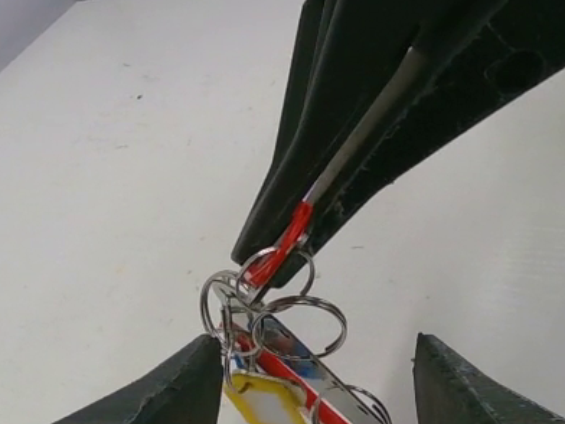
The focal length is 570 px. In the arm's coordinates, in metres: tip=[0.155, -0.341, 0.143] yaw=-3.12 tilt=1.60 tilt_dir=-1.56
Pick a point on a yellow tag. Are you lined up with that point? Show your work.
Yellow tag: at (268, 405)
Going straight down, the gripper lands at: (319, 346)
Gap right in the picture ≈ -0.018 m
Gap up in the picture ≈ -0.007 m
Picture right, in the arm's axes = (cos(yaw), sin(yaw)) = (cos(-3.12), sin(-3.12)) = (-1.000, -0.022)
Picture up, in the arm's axes = (-sin(yaw), cos(yaw)) = (0.022, -1.000)
Move = gap right · picture right + gap up · picture up = -0.018 · (-1.000, -0.022) + (-0.007) · (0.022, -1.000) = (0.018, 0.007) m
Goal = tip + move = (0.155, -0.341) + (0.018, 0.007) = (0.173, -0.334) m
Length of the move = √(0.018² + 0.007²) = 0.019 m
Lined up (within 0.02 m)? 0.019 < 0.02, so yes
